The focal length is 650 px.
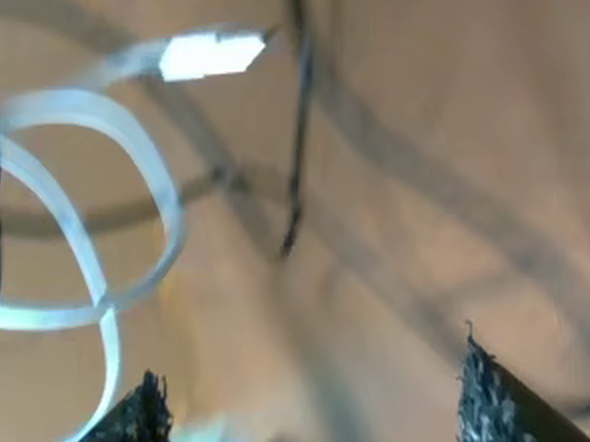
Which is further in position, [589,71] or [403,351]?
[403,351]

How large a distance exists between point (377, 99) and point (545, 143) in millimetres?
97

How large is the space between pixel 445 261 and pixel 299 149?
133mm

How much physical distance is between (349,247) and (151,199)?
0.653 m

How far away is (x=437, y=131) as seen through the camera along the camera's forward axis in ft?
0.808

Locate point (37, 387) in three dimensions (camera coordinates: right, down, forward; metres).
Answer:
(-0.354, 0.228, 0.900)

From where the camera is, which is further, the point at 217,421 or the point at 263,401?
the point at 217,421

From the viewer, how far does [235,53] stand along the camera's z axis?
0.427 meters

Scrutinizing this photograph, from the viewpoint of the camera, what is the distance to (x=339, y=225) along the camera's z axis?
35.3 centimetres

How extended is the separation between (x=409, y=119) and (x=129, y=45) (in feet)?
1.872

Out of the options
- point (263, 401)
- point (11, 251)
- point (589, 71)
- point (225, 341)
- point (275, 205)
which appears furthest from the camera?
point (11, 251)

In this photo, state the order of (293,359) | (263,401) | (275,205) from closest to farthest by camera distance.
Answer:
(275,205) < (293,359) < (263,401)

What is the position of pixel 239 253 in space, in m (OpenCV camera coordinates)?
(-0.048, 0.027, 0.555)

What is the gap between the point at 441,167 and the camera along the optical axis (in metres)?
0.250

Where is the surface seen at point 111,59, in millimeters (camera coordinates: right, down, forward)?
(-253, -223, 878)

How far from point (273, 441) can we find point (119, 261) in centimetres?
41.2

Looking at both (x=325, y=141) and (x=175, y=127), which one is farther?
(x=175, y=127)

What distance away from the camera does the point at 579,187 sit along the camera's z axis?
0.190 meters

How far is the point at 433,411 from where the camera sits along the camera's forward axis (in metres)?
0.316

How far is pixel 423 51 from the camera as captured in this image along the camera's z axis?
0.239 meters

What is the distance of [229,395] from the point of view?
77.6 centimetres

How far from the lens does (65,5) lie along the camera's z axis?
0.910 m

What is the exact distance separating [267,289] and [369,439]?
150 mm
